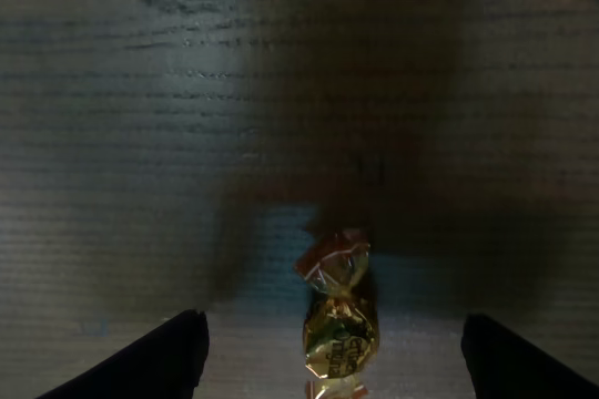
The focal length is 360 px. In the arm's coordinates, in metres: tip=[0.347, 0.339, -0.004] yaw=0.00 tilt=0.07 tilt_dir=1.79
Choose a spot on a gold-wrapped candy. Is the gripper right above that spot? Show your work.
Gold-wrapped candy: pixel (339, 321)
Where the gripper would land: (340, 314)
Gap right in the picture ≈ 0.000 m
Gap up in the picture ≈ 0.005 m
Picture right, in the arm's axes = (cos(yaw), sin(yaw)) = (cos(0.00), sin(0.00)) = (1.000, 0.000)
Picture up, in the arm's axes = (-sin(yaw), cos(yaw)) = (0.000, 1.000)
Move = gap right × picture right + gap up × picture up = 0.000 × (1.000, 0.000) + 0.005 × (0.000, 1.000) = (0.000, 0.005) m
New position = tip + move = (0.347, 0.339) + (0.000, 0.005) = (0.347, 0.344) m
Length of the move = √(0.000² + 0.005²) = 0.005 m
Lined up (within 0.02 m)? 0.005 < 0.02, so yes
